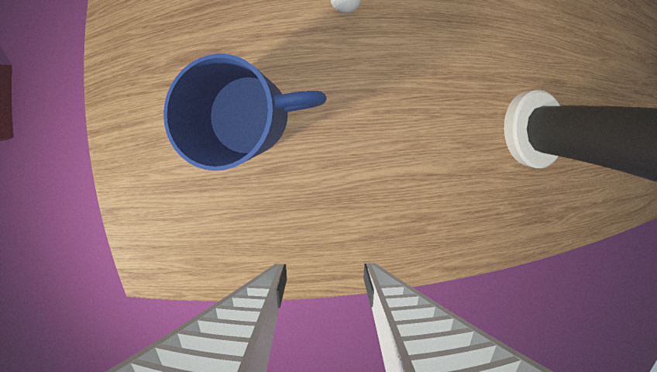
- Right or left: which way to slide the gripper toward the mug? Answer in a sentence.
- In the photo, the mug is found to the left of the gripper.
- Right or left: which way to slide the gripper toward the spot at (239, 130)? Answer in a sentence.
- In the photo, the spot at (239, 130) is found to the left of the gripper.
- Right or left: which way to slide the gripper toward the spot at (197, 180)? Answer in a sentence.
- In the photo, the spot at (197, 180) is found to the left of the gripper.
- Right or left: which way to slide the gripper toward the spot at (153, 232)? Answer in a sentence.
- In the photo, the spot at (153, 232) is found to the left of the gripper.
- From the tips of the fingers, how far forward along the approach axis is the mug? Answer in a sentence.
- The fingertips would draw level with the mug after a forward move of 183 millimeters.
- How far does the hand need to go straight ahead to be even with the spot at (197, 180)? Answer in a sentence.
- Moving straight along its axis, the tool tip reaches the level of the spot at (197, 180) after 188 millimeters.
